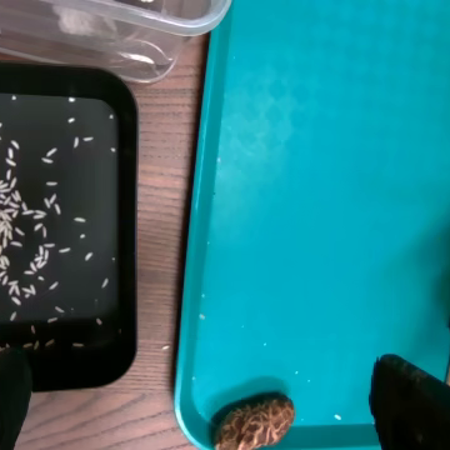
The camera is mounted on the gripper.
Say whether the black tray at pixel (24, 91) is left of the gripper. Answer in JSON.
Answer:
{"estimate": true}
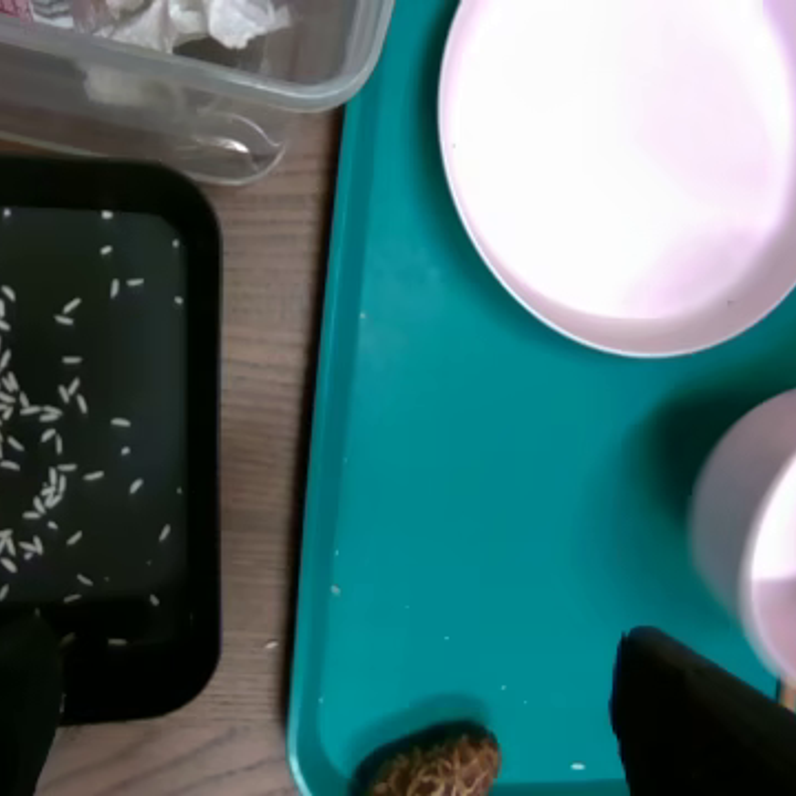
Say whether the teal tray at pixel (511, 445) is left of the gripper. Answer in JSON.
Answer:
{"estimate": false}
